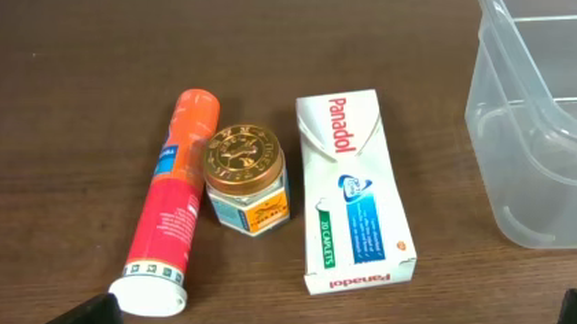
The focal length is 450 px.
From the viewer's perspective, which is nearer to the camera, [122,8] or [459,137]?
[459,137]

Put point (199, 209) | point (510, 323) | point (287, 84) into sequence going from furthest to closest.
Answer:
point (287, 84) → point (199, 209) → point (510, 323)

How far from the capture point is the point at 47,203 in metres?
0.287

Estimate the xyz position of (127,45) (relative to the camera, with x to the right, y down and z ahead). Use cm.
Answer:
(-13.1, -9.6, 38.6)

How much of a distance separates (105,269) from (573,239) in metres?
0.249

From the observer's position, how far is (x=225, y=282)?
24.0cm

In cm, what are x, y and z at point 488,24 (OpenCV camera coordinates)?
(9.9, -6.8, 20.9)

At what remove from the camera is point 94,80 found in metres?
0.360

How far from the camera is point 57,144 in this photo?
0.320 metres

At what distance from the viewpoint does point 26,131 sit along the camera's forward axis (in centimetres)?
33.1

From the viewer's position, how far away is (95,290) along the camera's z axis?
24.5cm

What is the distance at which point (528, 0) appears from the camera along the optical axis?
0.234 metres

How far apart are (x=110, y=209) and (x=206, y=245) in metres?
0.067

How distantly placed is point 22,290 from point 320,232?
16.1cm

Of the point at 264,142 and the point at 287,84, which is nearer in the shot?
the point at 264,142

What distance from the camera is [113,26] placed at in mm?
407

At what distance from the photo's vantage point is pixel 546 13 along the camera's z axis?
240 millimetres

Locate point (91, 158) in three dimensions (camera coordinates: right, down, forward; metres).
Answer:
(-0.126, -0.002, 0.308)

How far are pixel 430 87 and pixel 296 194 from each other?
0.437 ft

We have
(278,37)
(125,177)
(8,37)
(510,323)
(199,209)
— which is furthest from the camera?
(8,37)

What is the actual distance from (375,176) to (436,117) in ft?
0.319

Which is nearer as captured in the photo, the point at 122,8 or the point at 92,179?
the point at 92,179

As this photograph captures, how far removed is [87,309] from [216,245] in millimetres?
166
